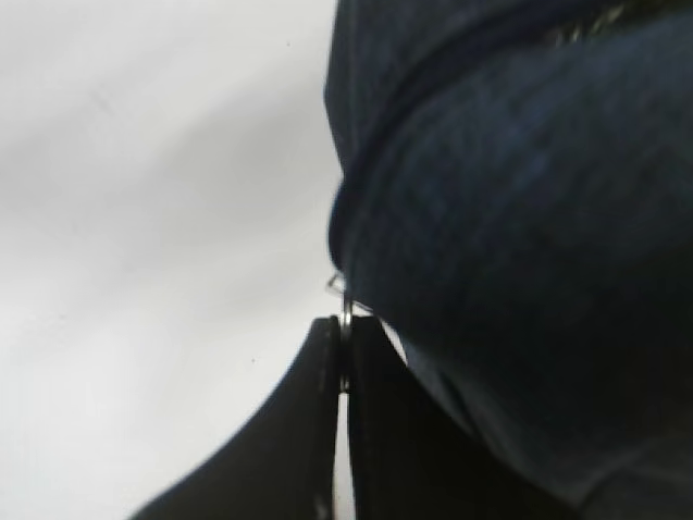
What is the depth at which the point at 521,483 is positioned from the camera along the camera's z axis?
2.51 inches

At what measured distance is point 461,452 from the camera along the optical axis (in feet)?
0.233

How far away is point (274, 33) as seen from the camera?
0.356 metres

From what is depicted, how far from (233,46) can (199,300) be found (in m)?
0.192

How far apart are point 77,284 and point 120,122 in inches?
4.64

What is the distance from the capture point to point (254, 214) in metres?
0.279

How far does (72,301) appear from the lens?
273mm

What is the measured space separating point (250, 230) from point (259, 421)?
0.202 m

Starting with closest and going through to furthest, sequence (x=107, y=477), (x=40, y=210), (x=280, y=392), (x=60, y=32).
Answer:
(x=280, y=392), (x=107, y=477), (x=40, y=210), (x=60, y=32)

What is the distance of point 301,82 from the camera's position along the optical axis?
1.068 ft

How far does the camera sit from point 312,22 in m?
0.355

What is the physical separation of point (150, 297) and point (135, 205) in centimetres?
6.4

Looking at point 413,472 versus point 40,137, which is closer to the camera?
point 413,472

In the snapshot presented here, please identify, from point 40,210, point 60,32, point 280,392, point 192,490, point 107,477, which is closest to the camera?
point 192,490

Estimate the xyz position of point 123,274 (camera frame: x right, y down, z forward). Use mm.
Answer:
(-114, 7, 276)

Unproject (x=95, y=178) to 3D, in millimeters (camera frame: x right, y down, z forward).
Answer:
(-149, -48, 317)

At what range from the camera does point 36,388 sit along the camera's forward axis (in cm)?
25.1

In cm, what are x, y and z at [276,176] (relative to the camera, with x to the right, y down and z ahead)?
(-3.8, -4.5, 29.0)

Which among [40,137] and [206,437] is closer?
[206,437]

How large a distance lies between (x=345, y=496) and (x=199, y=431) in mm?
67

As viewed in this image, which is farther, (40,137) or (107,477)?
(40,137)

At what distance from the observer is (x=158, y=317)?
25.8cm

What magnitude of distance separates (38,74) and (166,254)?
0.706 ft
